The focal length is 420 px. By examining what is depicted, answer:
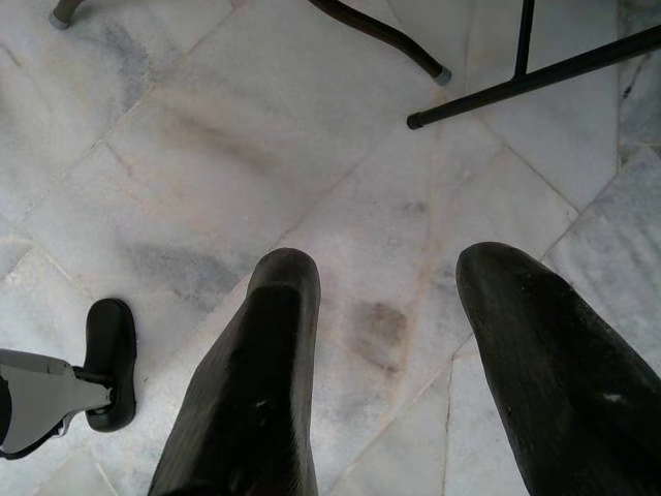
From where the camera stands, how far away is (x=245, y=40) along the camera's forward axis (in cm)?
66.9

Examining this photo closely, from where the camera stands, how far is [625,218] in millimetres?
660

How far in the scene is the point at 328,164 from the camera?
0.658m

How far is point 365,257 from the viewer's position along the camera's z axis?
65.1 centimetres

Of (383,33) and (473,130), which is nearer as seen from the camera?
(383,33)

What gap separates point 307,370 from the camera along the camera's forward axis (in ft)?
0.221

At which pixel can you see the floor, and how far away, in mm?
[208, 155], 659 mm

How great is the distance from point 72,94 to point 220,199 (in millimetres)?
297

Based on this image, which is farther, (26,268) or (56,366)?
(26,268)

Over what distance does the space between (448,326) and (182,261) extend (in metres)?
0.424

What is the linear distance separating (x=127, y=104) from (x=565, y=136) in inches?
27.57

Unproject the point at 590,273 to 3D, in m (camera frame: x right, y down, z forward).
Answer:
(0.405, 0.044, 0.652)

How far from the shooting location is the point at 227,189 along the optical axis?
2.152 ft

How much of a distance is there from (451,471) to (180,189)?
0.602 m

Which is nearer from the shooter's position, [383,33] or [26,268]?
[383,33]

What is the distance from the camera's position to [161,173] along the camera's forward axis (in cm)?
65.8

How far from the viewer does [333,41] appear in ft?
2.190

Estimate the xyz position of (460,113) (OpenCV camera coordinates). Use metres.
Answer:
(0.185, -0.190, 0.599)
